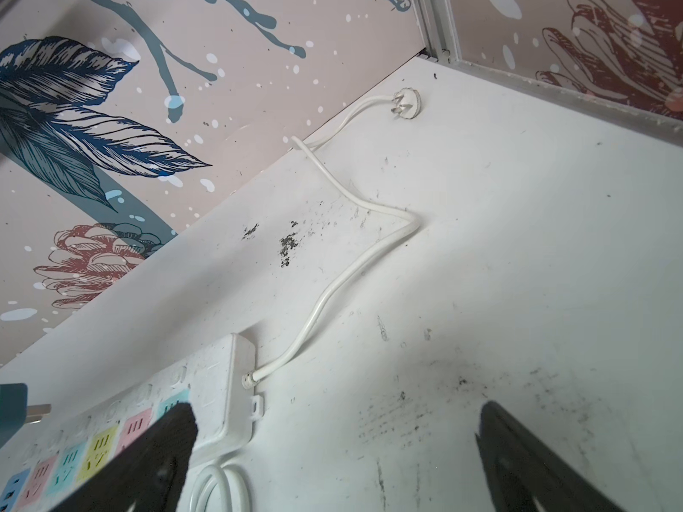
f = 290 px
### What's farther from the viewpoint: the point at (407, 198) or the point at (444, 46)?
point at (444, 46)

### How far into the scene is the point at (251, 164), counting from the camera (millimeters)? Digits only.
525

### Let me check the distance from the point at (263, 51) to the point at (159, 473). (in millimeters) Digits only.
504

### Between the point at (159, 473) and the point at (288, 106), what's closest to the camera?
point at (159, 473)

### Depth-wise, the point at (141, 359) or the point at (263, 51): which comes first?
point at (141, 359)

